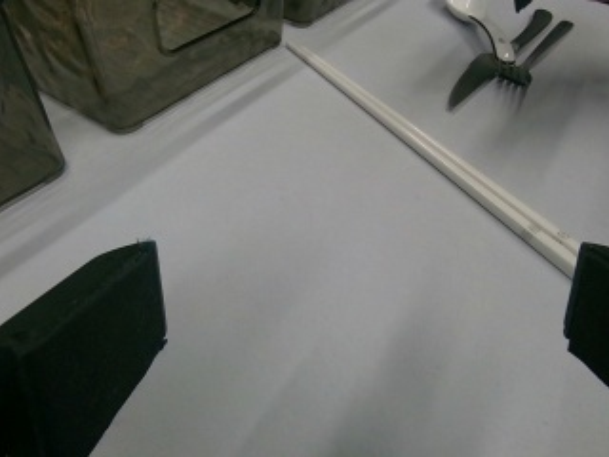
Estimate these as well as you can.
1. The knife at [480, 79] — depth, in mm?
Around 294 mm.
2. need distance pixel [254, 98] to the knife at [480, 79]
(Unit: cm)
Roughly 16.6 cm in a straight line.
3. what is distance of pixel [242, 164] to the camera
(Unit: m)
Close to 0.217 m.
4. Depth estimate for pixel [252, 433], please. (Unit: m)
0.134 m or so.
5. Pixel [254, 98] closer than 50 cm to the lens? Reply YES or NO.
YES.
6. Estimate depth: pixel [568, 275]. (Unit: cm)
18.6 cm, roughly.
